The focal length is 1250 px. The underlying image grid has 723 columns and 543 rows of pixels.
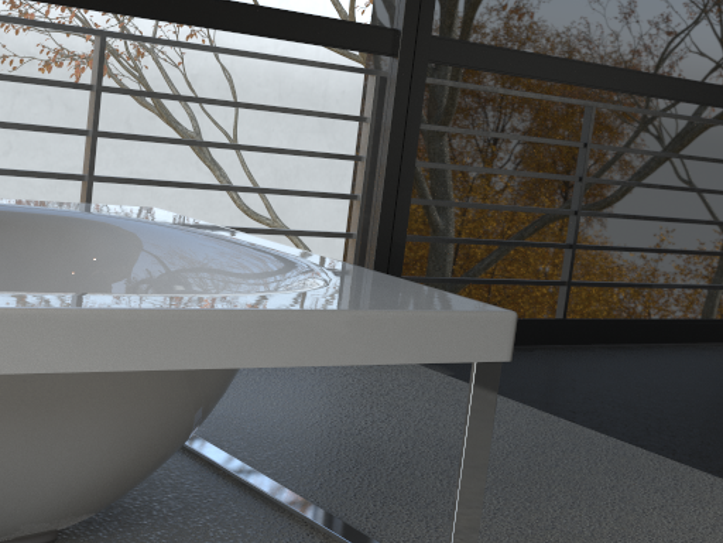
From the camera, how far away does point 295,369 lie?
3.82 meters

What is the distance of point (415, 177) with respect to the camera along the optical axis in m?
4.16

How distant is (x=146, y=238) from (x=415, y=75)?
5.65 ft

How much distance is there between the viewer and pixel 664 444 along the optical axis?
10.8ft

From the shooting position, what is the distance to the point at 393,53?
4159mm

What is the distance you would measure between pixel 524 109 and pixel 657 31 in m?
0.53

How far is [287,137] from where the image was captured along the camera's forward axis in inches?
236

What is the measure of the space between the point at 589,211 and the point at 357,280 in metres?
1.49

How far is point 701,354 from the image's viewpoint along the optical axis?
10.5ft

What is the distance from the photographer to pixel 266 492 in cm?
252

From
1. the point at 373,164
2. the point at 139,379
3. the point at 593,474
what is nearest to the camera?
the point at 139,379

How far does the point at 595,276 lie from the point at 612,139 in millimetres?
382

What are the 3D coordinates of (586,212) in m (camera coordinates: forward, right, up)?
(3.53, 0.63, 0.17)

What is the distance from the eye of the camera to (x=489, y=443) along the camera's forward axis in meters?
2.06

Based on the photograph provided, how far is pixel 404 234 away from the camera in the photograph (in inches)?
166

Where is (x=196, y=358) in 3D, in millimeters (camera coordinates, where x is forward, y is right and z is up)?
(1710, -225, -119)

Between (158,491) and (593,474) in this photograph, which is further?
(593,474)

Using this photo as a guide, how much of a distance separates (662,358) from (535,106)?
0.87 m

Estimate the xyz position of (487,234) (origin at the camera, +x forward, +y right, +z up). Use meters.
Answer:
(3.87, 0.39, 0.12)

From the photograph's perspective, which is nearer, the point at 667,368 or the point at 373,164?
the point at 667,368

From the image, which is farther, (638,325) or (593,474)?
(638,325)

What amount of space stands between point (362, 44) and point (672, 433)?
5.36 feet

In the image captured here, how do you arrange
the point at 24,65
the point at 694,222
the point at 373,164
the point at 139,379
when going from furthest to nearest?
the point at 373,164
the point at 24,65
the point at 694,222
the point at 139,379
